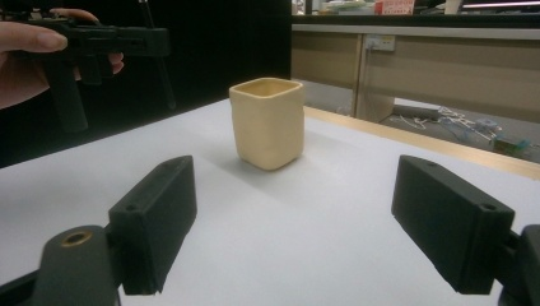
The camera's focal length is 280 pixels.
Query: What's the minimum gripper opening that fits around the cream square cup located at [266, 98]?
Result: Approximately 9.8 centimeters
